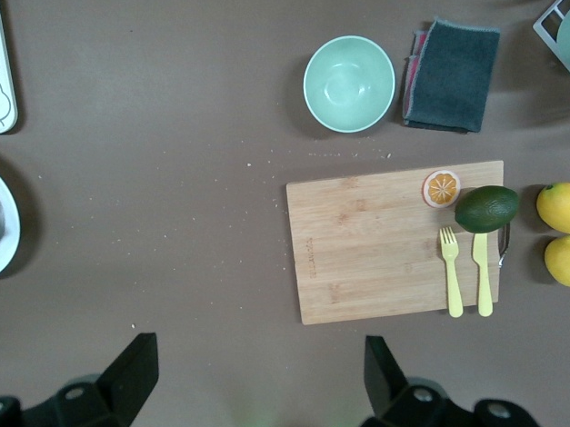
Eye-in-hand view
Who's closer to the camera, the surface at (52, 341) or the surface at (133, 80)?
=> The surface at (133, 80).
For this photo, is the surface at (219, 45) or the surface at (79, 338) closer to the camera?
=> The surface at (219, 45).
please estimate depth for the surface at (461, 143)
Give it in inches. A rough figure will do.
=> 21 in.
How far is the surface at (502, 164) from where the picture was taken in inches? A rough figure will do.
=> 21 in.
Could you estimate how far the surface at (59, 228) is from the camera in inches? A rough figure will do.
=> 22 in.
